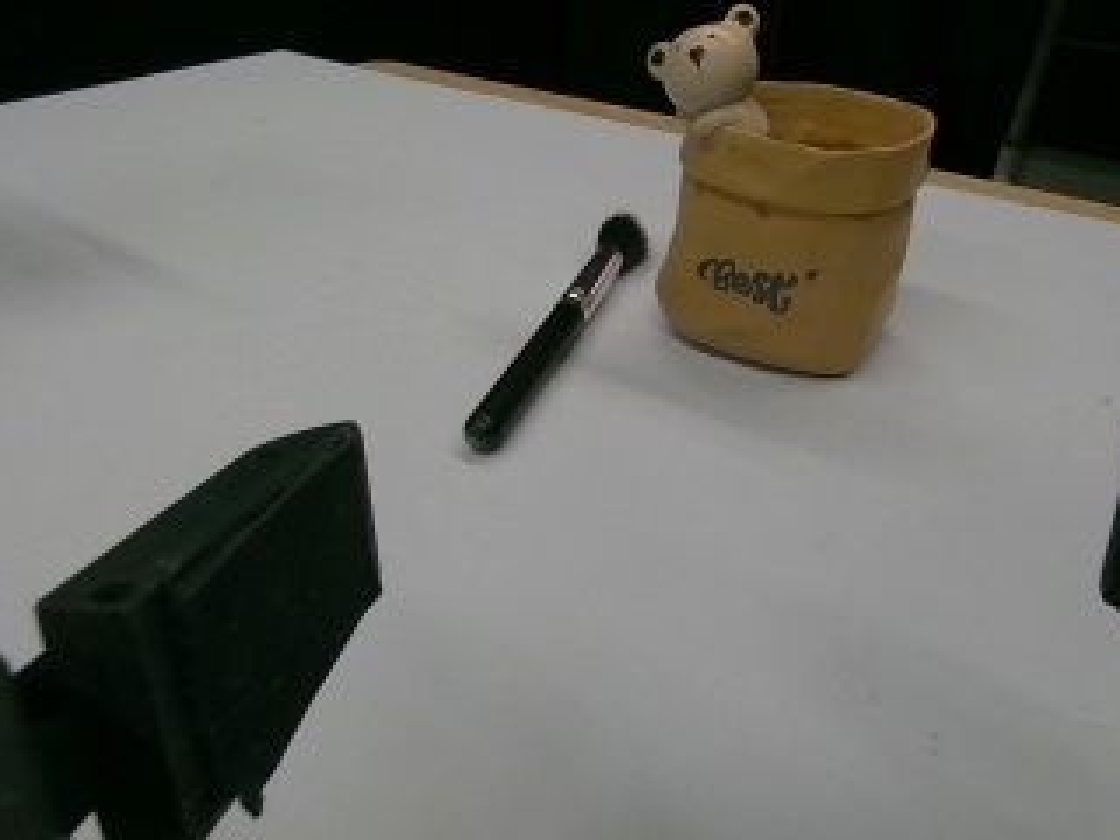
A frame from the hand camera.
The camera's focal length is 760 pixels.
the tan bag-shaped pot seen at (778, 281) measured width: 7.1 centimetres
